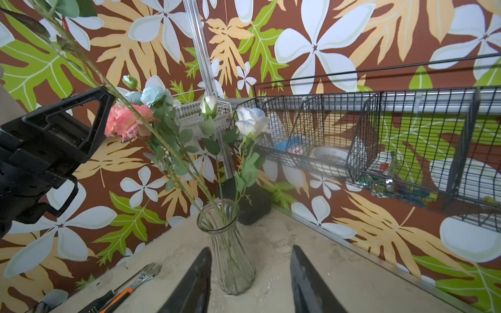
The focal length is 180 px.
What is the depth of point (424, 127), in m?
0.315
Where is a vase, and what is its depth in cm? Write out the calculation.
Pixel: (216, 221)
Endpoints: (214, 205), (239, 294)
Span in the image = sqrt((239 - 214)^2 + (294 - 205)^2) = 92 px
Physical span ≈ 22.7 cm
Distance = focal length * physical span / span in the image = 180 * 22.7 / 92 = 44.4 cm
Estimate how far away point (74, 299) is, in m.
0.517
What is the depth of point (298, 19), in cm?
39.8
